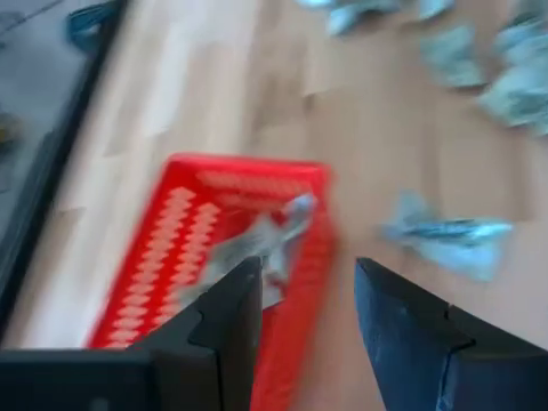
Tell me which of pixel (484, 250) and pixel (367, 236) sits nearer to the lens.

pixel (484, 250)

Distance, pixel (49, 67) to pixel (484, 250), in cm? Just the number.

320.4

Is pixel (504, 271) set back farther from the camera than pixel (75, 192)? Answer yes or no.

no

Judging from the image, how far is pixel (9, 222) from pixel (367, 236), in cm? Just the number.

243.3

